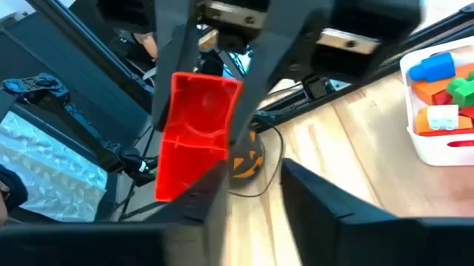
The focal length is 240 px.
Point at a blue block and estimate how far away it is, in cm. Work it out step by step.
Pixel: (435, 69)
Edge pixels: (429, 58), (434, 81)
Size in pixels = sqrt((434 - 429)^2 + (81 - 58)^2) = 24 px
True size ≈ 4.0 cm
Distance from the camera = focal length * true size / size in pixels = 240 * 4.0 / 24 = 40.0 cm
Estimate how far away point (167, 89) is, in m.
0.112
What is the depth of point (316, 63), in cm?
16.1
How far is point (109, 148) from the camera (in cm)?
71.8
